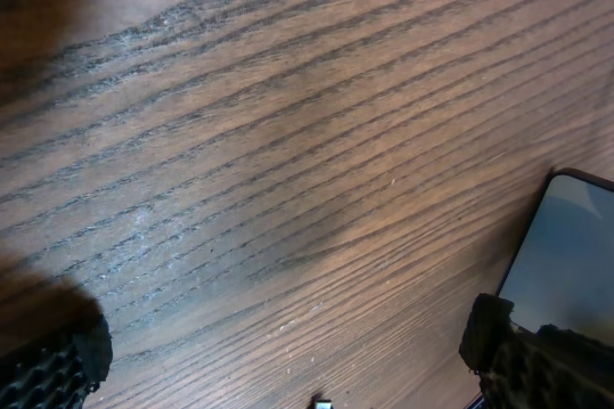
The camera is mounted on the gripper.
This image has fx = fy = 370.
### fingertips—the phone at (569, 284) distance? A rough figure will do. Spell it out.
two hundred fourteen millimetres

